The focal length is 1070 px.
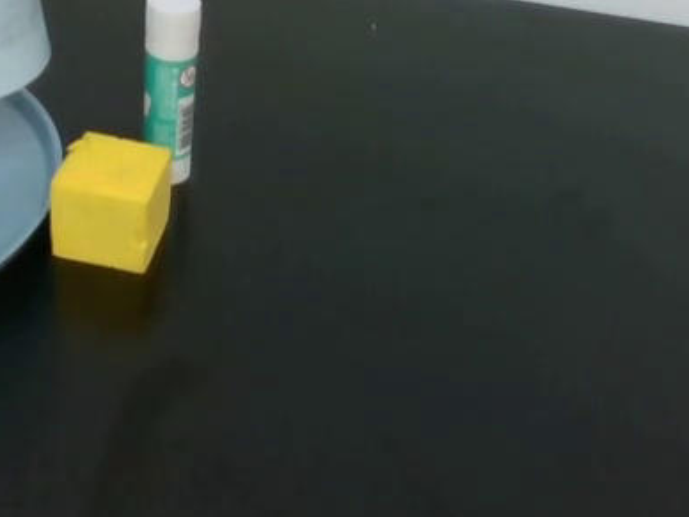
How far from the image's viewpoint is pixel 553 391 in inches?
14.20

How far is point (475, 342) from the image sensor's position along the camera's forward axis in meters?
0.37

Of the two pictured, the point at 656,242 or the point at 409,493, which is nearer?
the point at 409,493

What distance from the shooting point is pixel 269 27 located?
0.50 m

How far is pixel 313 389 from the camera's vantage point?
0.34 metres

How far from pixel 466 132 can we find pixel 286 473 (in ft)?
0.65

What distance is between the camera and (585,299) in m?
0.40

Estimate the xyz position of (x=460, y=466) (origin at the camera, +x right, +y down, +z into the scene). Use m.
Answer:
(0.036, 0.064, 0.332)

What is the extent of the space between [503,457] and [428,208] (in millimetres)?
119

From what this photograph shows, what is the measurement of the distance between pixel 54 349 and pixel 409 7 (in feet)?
0.91

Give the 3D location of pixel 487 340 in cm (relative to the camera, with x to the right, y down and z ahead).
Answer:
(5.0, 2.9, 37.4)

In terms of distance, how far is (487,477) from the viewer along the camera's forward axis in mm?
331

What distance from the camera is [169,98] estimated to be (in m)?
0.38

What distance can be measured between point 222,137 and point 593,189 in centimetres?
15.6

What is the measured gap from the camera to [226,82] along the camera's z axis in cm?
46.3

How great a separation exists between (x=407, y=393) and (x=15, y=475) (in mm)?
122

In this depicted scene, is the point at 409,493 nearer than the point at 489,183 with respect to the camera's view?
Yes

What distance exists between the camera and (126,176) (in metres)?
0.36

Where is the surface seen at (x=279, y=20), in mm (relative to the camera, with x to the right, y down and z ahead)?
(-31, -113, 508)

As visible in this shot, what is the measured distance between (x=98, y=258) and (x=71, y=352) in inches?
1.58
